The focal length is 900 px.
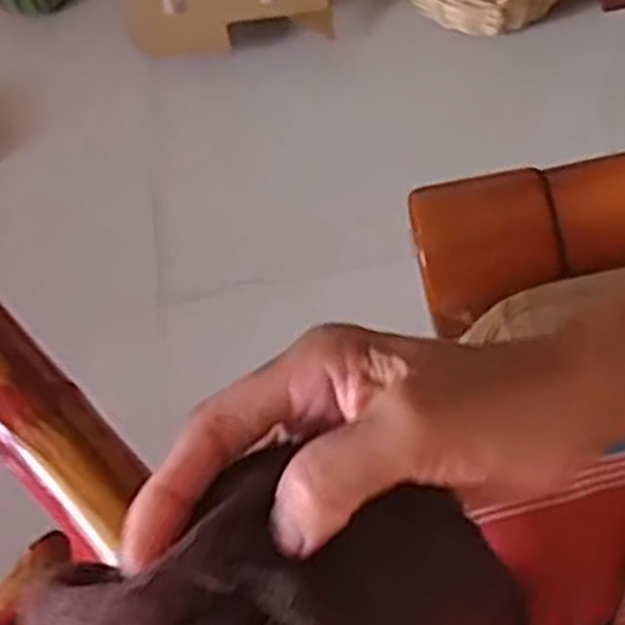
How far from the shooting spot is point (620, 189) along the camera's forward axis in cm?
60.2

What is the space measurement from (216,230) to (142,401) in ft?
0.80

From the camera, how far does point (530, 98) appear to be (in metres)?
1.25

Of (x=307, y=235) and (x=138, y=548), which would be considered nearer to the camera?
(x=138, y=548)

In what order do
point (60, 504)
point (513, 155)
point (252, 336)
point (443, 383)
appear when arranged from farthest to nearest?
point (513, 155) → point (252, 336) → point (60, 504) → point (443, 383)

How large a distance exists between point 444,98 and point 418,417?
1.06 metres

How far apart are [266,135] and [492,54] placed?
0.34 meters

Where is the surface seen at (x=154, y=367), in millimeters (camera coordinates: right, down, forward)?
(-180, 59, 1136)

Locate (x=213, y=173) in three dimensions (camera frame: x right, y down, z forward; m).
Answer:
(-0.129, -0.191, 1.245)

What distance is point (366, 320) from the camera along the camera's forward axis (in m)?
1.19

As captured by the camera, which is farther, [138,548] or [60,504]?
[60,504]

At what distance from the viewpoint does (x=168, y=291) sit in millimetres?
1182

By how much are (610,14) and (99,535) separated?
3.543ft

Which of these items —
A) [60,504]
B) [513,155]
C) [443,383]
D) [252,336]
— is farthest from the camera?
[513,155]

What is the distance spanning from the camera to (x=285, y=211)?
1.24 m

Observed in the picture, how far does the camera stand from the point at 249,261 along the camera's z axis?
120.7cm

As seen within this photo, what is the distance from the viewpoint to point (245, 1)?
122.7 cm

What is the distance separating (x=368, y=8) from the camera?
1258 mm

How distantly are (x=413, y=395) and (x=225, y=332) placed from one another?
0.90 meters

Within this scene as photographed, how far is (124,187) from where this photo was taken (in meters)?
1.24

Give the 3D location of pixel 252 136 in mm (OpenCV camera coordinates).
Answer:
(-79, -245, 1259)

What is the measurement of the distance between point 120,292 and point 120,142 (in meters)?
0.23
